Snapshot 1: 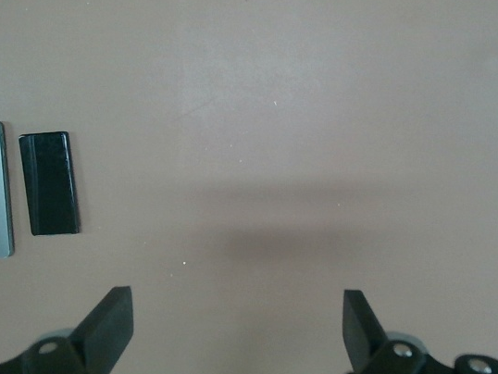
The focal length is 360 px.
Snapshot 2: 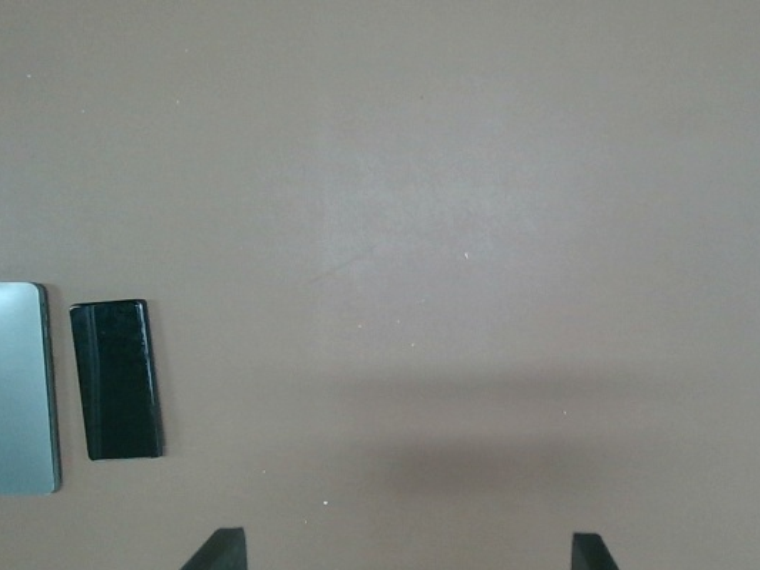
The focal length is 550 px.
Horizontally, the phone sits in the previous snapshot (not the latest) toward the left.
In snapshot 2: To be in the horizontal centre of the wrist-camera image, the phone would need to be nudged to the right.
